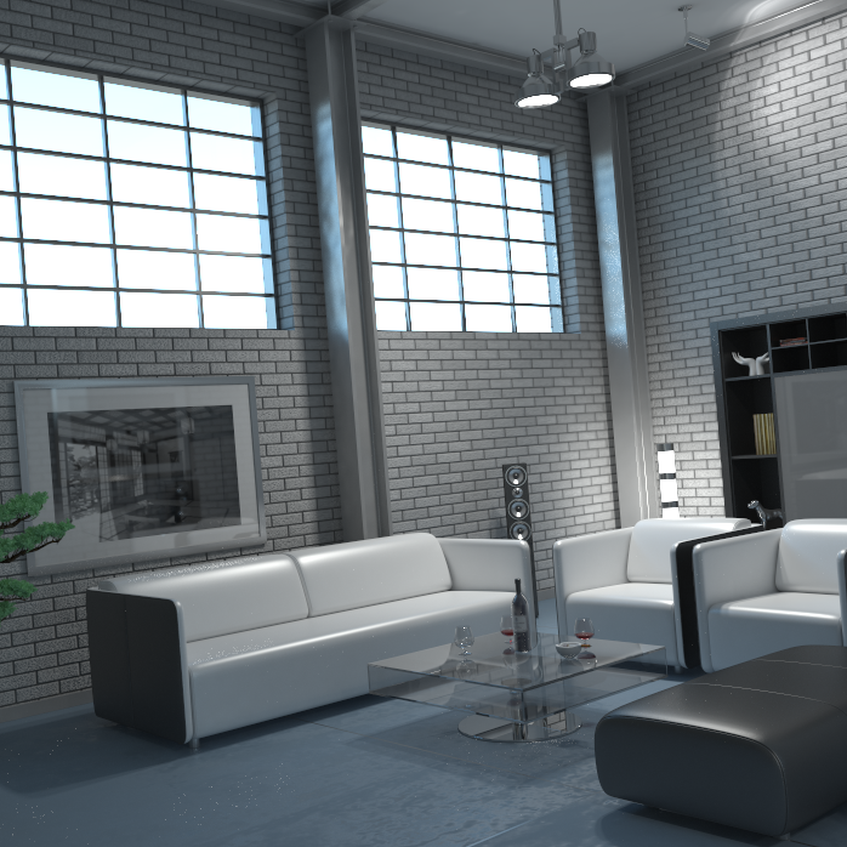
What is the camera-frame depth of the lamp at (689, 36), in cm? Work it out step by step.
Edge pixels: (680, 6), (702, 51)
Physical size parallel to the image plane ≈ 33.5 cm
Size in the image = √((702 − 680)² + (51 − 6)²) = 50 px
Focal length ≈ 1080 px
Depth = focal length × physical size / size in the image = 1080 × 33.5 / 50 = 723.6 cm
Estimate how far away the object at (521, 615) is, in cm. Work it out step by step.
Edge pixels: (518, 578), (523, 652)
Physical size parallel to the image plane ≈ 32.6 cm
Size in the image = √((523 − 518)² + (652 − 578)²) = 74 px
Depth = focal length × physical size / size in the image = 1080 × 32.6 / 74 = 475.8 cm
